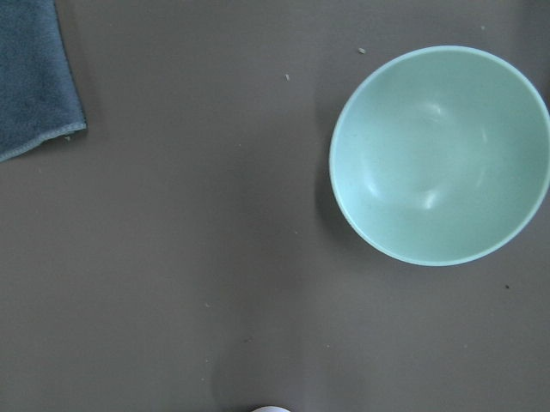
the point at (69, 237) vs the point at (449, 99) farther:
The point at (69, 237)
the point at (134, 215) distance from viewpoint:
0.32m
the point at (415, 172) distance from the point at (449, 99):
0.06m
